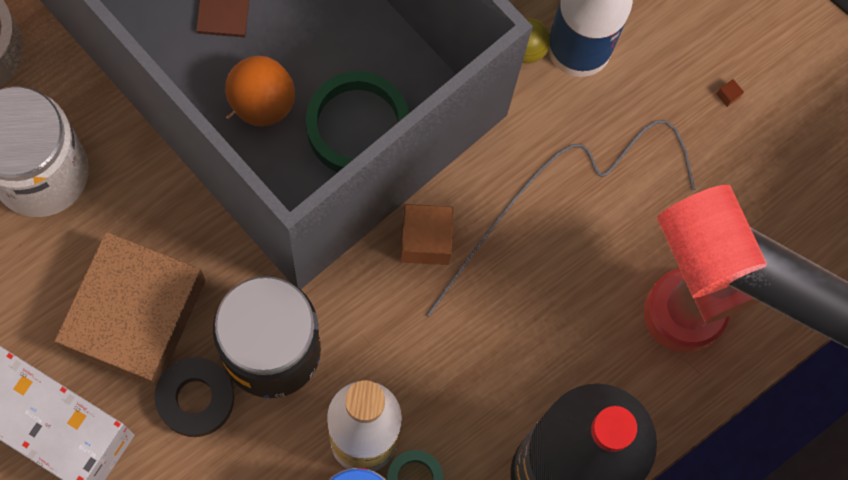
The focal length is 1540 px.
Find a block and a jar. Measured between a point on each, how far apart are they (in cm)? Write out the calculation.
Block: at (427, 234), depth ≈ 138.8 cm
Jar: at (267, 336), depth ≈ 127.9 cm
Offset across the image ≈ 15.8 cm
Depth offset = 138.8 - 127.9 = 10.9 cm
Total distance = sqrt(offset across the image^2 + depth offset^2) = sqrt(15.8^2 + 10.9^2) = 19.2 cm
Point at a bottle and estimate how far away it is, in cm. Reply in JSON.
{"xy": [589, 438], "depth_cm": 110.4}
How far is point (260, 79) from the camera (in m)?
1.393
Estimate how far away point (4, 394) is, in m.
1.307
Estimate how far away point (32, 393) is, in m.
1.309
